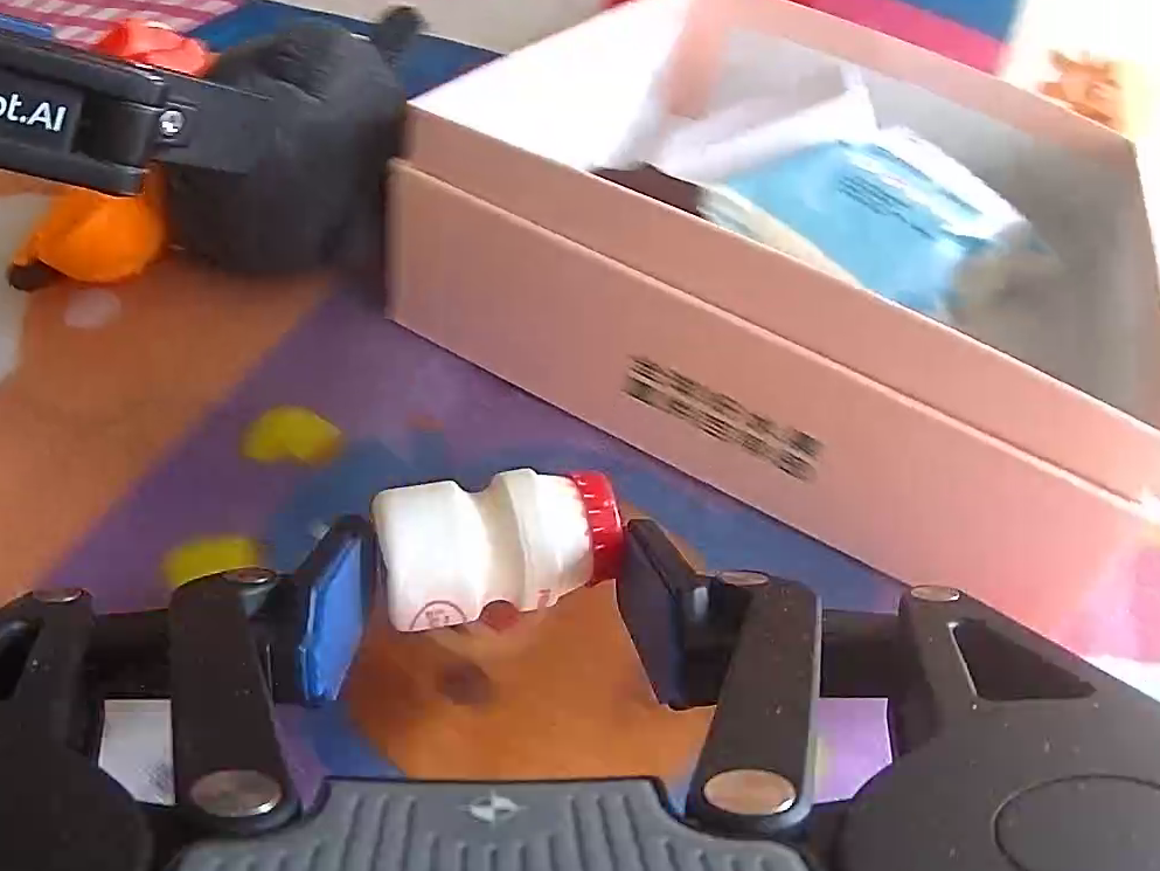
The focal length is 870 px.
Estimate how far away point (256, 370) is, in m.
0.232
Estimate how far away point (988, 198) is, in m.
0.261
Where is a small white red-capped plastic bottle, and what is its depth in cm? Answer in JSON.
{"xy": [494, 554], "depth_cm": 12.3}
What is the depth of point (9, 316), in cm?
24.0
